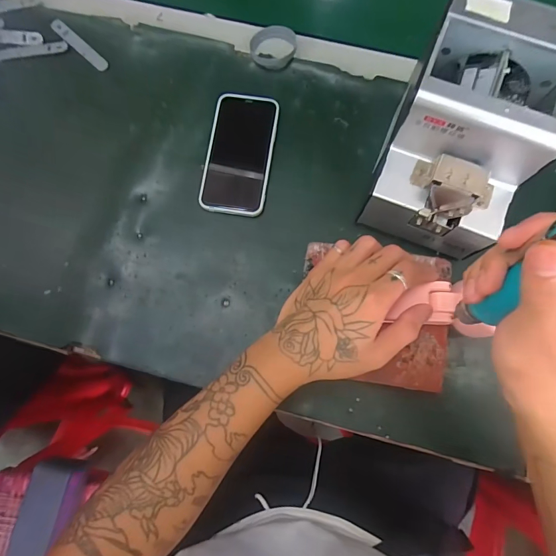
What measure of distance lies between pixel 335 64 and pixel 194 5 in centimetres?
86.5

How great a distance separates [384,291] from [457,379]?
165 millimetres

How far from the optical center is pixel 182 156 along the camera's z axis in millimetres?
435

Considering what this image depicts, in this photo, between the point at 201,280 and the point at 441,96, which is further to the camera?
the point at 201,280

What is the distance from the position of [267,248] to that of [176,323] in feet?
0.424

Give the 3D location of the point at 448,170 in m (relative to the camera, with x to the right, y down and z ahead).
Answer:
(0.147, -0.092, 0.321)

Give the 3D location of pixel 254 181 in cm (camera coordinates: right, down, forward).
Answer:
(-2.7, -11.0, 42.4)

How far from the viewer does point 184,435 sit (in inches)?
12.28

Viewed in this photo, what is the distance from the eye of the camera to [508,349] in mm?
234

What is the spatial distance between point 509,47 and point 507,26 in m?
0.017

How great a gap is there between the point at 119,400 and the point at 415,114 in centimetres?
102.6

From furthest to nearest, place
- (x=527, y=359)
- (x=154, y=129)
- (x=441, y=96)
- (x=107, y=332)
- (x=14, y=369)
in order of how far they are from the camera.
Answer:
(x=14, y=369) > (x=154, y=129) > (x=107, y=332) > (x=441, y=96) > (x=527, y=359)

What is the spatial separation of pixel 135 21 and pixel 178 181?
0.217 m

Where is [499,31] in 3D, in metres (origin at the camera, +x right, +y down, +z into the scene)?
(0.182, -0.203, 0.306)

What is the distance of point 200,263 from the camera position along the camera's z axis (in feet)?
1.366

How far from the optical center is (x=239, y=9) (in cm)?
117.8

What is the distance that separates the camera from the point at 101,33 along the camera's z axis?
46.4 cm

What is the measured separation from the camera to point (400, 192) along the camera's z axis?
347 mm

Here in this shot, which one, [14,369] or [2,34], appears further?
[14,369]

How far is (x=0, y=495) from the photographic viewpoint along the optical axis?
1.923ft

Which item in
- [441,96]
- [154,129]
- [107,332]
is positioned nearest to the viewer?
[441,96]

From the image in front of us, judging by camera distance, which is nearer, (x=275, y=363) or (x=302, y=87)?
(x=275, y=363)

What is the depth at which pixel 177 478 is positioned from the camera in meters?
0.302
